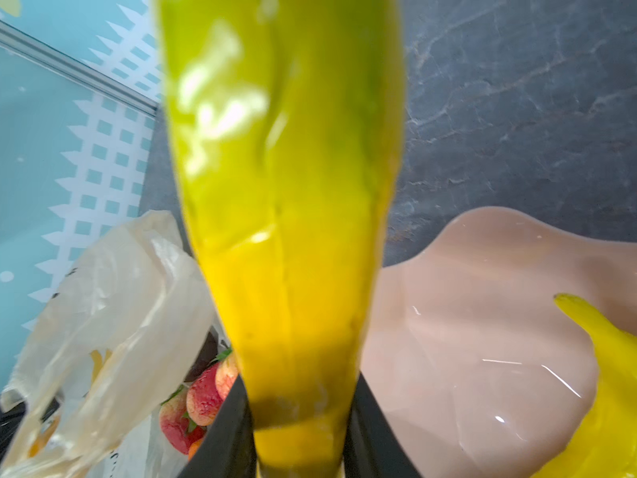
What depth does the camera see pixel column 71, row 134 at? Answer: 59.0 cm
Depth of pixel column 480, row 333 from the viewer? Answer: 20.3 cm
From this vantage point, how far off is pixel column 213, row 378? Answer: 33.4 cm
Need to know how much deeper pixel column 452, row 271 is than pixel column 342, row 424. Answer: 12.5 cm
